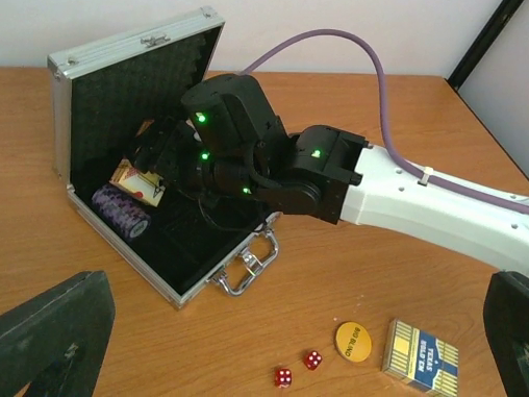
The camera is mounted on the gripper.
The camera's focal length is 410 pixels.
Query: How far away does the case handle sit from the point where this was shot? Answer in inches.
Result: 21.8
Query: The orange button: how wide? Answer in inches.
Result: 1.8
